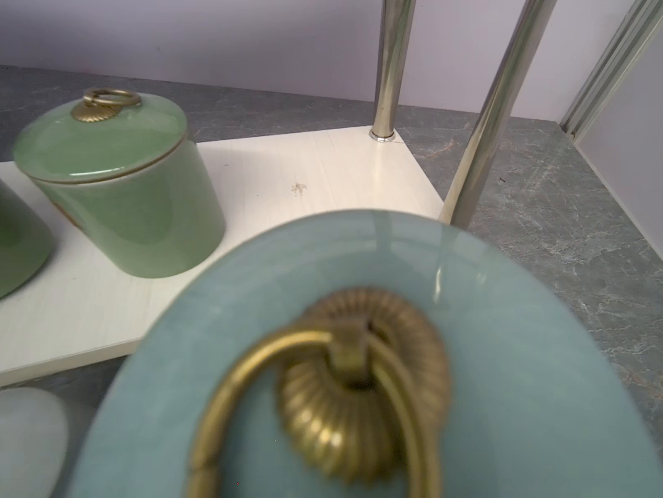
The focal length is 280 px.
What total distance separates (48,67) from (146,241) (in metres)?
0.632

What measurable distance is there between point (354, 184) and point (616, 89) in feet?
1.711

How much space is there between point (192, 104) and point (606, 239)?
2.122 feet

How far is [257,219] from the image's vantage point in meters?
0.244

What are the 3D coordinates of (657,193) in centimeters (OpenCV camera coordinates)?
(45.9, -7.2, 34.6)

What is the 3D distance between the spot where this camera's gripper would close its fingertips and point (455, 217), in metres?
0.150

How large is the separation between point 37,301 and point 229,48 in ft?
1.514

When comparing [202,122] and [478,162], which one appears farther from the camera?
[202,122]

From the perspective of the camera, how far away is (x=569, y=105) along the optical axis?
19.43 inches

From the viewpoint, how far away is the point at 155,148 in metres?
0.154

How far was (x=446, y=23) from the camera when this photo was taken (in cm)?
42.5

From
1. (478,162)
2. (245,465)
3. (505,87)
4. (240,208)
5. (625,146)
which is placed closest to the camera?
(245,465)

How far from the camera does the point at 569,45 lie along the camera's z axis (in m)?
0.426

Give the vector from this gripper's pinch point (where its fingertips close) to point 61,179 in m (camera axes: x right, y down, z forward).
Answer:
(-0.138, -0.080, 0.049)

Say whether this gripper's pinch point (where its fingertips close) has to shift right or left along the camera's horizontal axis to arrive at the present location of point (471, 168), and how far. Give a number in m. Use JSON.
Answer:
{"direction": "right", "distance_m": 0.080}

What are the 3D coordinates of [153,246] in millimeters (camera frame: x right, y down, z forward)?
(-108, -2, 183)

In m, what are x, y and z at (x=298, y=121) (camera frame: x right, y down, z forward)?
(-0.053, -0.199, 0.470)

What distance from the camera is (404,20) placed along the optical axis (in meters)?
0.233

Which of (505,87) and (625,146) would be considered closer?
(505,87)

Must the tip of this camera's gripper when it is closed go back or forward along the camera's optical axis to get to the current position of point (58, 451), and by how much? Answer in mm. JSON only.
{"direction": "forward", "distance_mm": 42}

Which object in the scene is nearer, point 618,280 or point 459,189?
point 459,189

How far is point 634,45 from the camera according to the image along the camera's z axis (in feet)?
1.270

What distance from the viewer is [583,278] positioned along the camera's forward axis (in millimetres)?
287

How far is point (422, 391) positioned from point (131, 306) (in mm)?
197

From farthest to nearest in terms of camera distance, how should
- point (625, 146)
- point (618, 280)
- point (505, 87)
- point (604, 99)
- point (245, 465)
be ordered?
1. point (604, 99)
2. point (625, 146)
3. point (618, 280)
4. point (505, 87)
5. point (245, 465)

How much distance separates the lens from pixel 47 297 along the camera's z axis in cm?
20.1

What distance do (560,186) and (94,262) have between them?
0.546m
